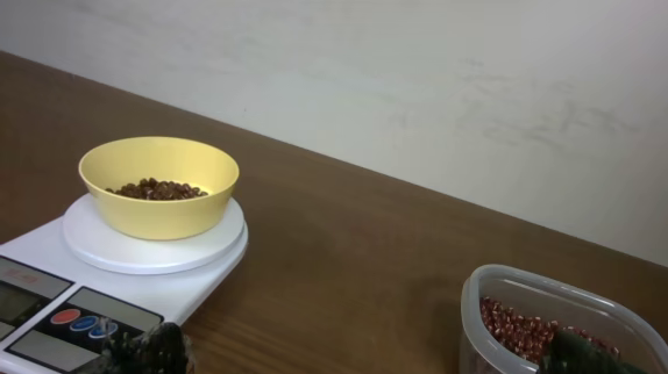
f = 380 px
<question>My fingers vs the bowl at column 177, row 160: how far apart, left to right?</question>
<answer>left 19.1 centimetres</answer>
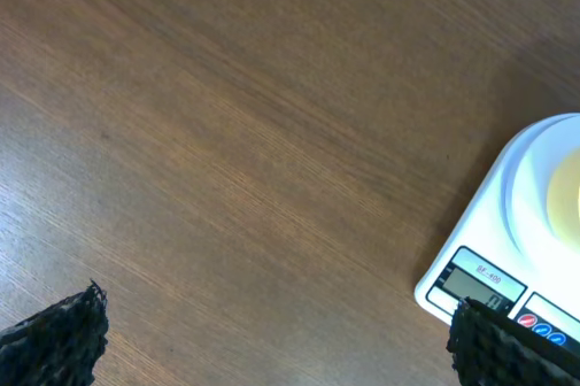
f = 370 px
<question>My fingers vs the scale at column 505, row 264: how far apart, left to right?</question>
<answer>right 18.4 centimetres</answer>
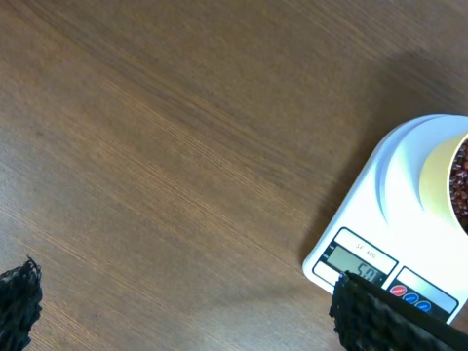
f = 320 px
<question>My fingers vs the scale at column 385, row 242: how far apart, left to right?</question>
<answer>right 18.9 centimetres</answer>
